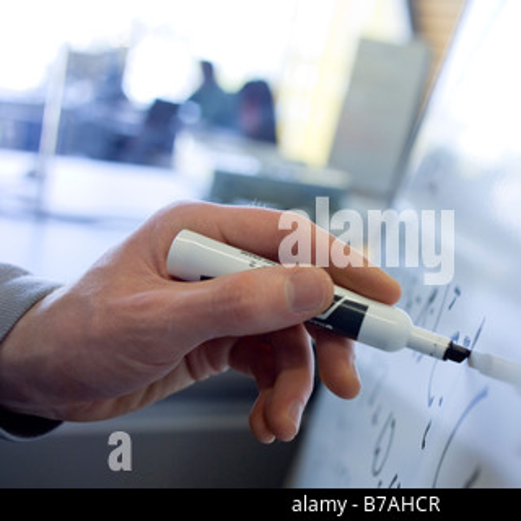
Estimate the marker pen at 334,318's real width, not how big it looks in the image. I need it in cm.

1.5 centimetres

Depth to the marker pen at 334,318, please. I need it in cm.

37.4 centimetres

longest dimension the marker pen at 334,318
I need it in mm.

115 millimetres

